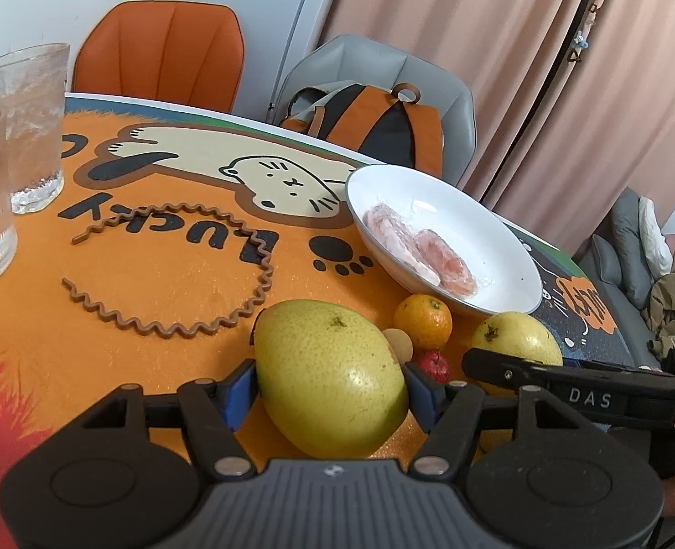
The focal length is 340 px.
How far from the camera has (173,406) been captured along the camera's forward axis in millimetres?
85

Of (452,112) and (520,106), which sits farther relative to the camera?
(520,106)

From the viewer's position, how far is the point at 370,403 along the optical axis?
0.368ft

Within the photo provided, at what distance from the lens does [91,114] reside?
1.084 ft

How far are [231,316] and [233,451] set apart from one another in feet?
0.453

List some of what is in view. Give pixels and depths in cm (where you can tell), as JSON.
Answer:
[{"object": "small red fruit", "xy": [433, 364]}, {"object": "backpack", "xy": [377, 119], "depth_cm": 66.5}, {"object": "orange cat-print mat", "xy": [153, 368], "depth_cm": 15.4}, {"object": "large yellow-green pear", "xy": [331, 375], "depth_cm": 11.4}, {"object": "brown wavy ring", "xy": [170, 278]}, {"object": "orange chair", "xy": [162, 49], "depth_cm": 70.2}]

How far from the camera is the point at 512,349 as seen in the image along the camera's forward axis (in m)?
0.185

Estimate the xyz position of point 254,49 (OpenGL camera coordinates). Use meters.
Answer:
(-0.244, 0.671, -0.829)

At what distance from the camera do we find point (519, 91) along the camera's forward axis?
121.5 cm

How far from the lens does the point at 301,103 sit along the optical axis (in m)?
0.682

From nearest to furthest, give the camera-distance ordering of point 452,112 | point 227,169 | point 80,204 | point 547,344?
point 547,344, point 80,204, point 227,169, point 452,112

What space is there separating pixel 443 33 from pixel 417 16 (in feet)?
0.430

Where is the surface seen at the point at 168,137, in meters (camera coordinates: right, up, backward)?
(-0.192, 0.158, -0.332)

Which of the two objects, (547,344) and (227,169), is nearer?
(547,344)

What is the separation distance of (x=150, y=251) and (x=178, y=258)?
0.022 metres

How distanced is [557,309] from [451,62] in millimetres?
1293

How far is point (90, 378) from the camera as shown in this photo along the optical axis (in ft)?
0.441

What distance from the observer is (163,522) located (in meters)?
0.040
